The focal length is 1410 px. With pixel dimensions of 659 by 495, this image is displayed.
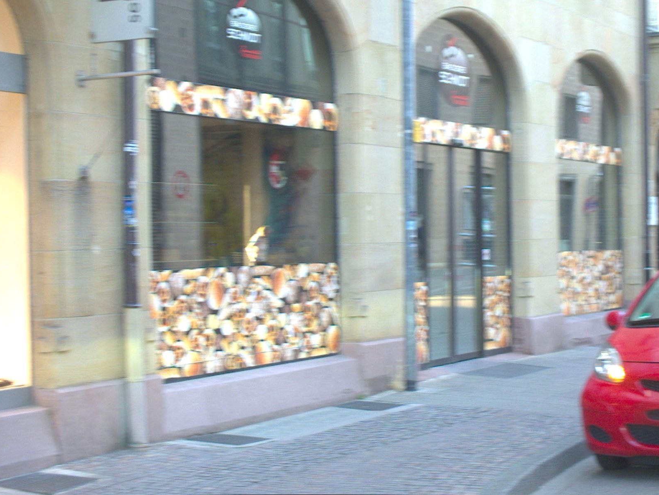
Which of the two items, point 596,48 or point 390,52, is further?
point 596,48

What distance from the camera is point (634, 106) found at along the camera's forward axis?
64.0ft

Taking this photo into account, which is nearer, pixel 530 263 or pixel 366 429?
pixel 366 429

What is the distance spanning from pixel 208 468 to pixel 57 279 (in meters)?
1.54

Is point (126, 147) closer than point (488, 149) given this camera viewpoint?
Yes

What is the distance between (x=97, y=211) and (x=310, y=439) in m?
2.48

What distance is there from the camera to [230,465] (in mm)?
9279

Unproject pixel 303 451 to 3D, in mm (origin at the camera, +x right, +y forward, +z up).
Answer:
(-180, 9700, -1394)

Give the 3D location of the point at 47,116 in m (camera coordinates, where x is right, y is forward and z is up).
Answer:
(-1.80, 8.96, 0.83)

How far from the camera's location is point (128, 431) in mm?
9357

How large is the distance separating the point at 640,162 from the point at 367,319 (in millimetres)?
8396

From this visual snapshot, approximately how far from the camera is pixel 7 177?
918cm

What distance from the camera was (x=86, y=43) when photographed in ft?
29.8

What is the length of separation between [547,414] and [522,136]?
507 cm

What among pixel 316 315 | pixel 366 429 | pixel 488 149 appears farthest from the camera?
pixel 488 149

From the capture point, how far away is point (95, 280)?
914 centimetres

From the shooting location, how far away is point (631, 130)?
19742 millimetres

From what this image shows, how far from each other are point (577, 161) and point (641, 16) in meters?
2.91

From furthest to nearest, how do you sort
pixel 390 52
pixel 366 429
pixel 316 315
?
pixel 390 52 → pixel 316 315 → pixel 366 429

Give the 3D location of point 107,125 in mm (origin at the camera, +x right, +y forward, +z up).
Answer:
(-1456, 9232, 796)

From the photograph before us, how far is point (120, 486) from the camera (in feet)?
27.8

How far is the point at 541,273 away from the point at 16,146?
8.26 m

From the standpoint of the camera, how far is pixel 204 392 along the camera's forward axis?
1037 centimetres
